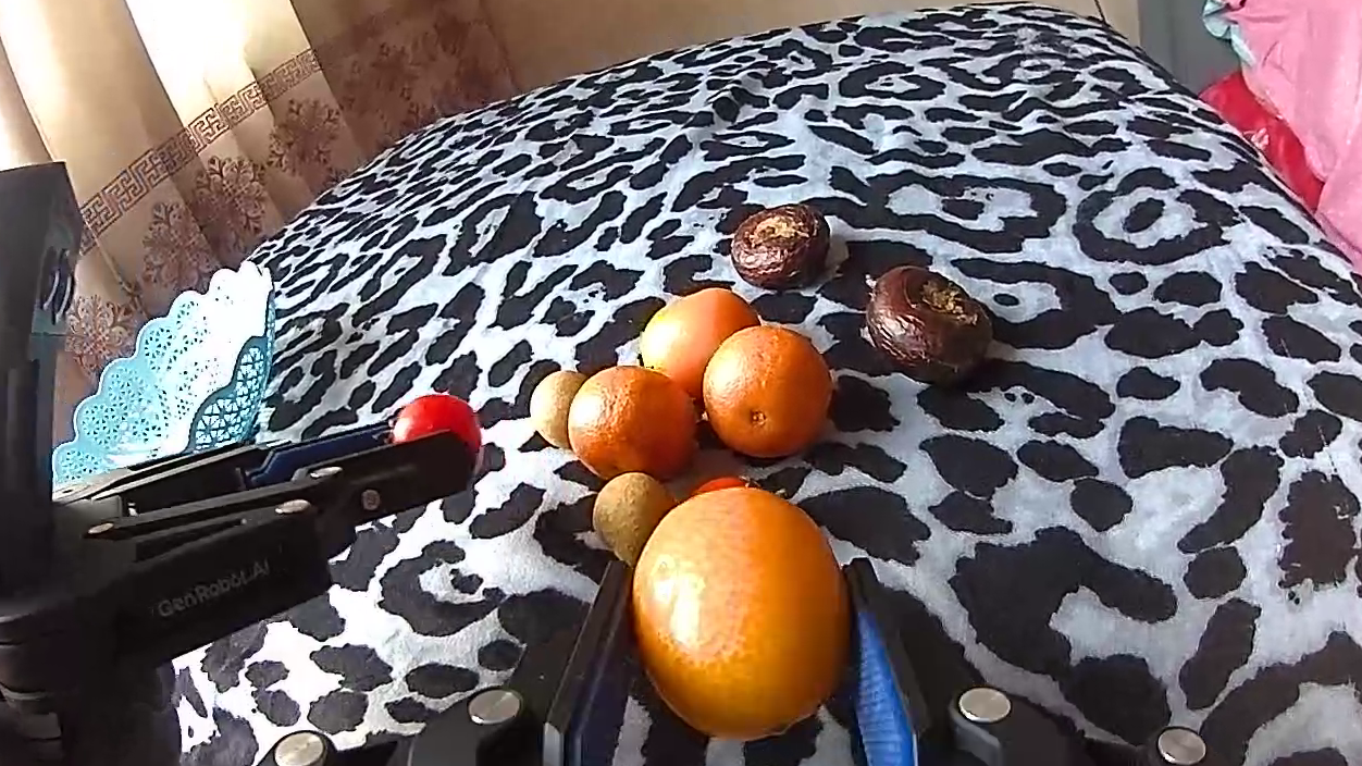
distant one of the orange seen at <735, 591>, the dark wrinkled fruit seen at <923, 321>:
The dark wrinkled fruit
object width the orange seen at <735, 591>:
0.03 m
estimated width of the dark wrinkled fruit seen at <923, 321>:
0.04 m
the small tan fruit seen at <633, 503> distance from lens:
0.19 m
